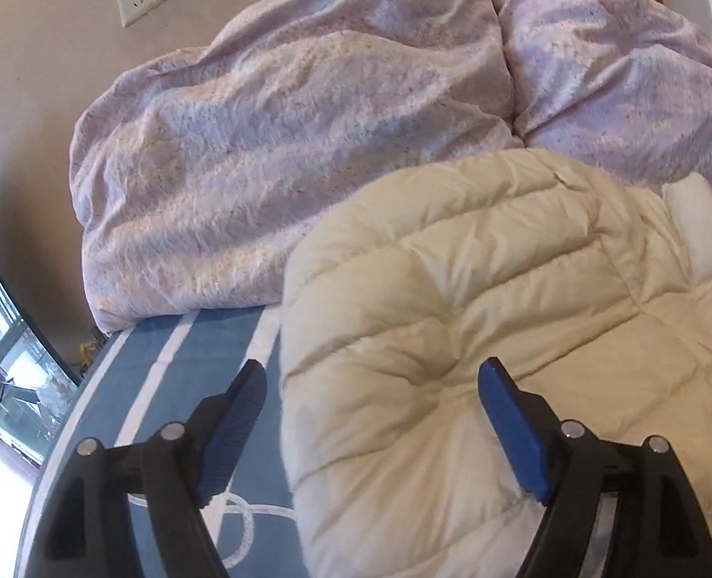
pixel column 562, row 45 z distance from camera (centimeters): 21.4
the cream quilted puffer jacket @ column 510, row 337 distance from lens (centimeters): 12.7
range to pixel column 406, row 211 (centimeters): 16.9
